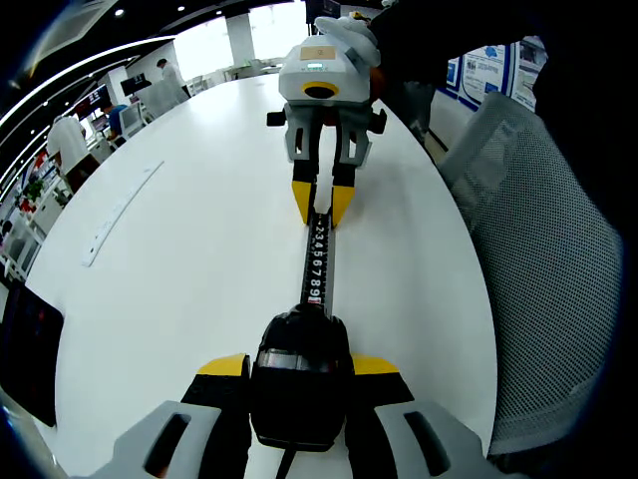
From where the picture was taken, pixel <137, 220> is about 0.27 m away.
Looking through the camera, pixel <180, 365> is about 0.15 m away.
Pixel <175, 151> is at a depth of 0.41 m.
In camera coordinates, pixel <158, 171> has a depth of 0.36 m.
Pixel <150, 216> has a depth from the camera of 0.27 m.
